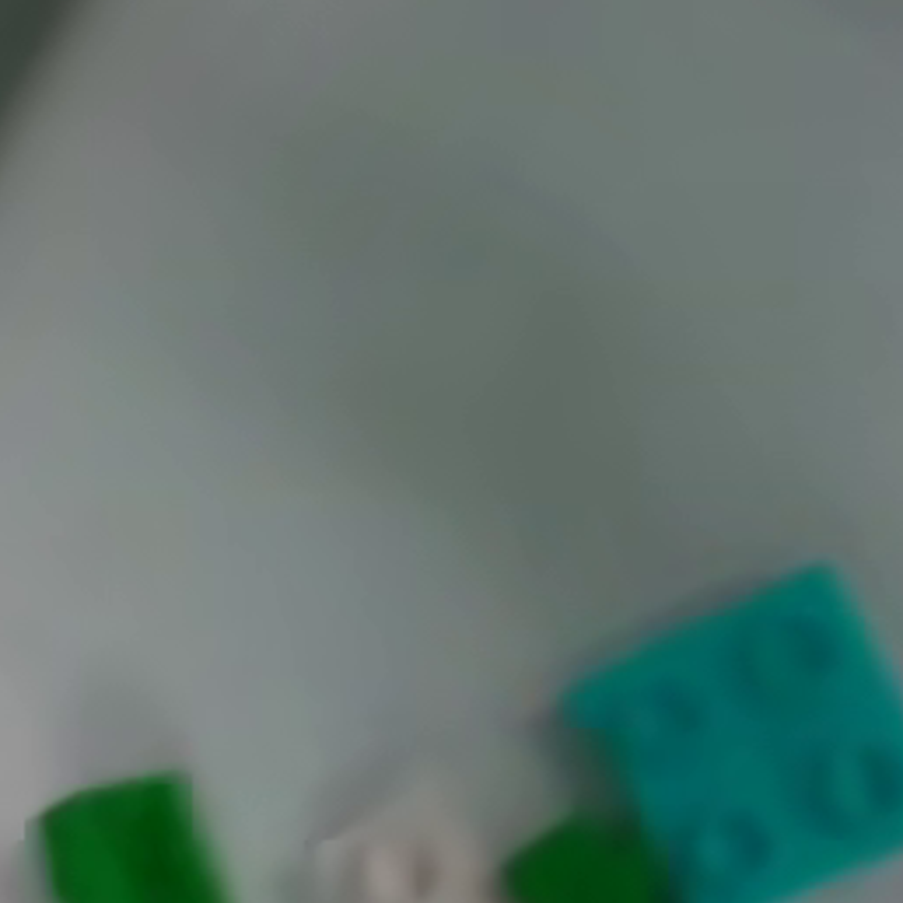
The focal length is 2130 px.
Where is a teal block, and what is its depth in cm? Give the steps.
Pixel: (761, 743)
Edge pixels: (691, 623), (831, 881)
Size in the image = sqrt((831 - 691)**2 + (881 - 623)**2) = 294 px
Physical size ~ 3.0 cm
Distance = focal length * physical size / size in the image = 2130 * 3.0 / 294 = 21.7 cm
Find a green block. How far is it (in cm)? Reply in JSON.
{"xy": [124, 859], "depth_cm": 22.0}
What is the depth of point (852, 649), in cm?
22.3
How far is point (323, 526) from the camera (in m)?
0.237
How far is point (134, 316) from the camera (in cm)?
24.2
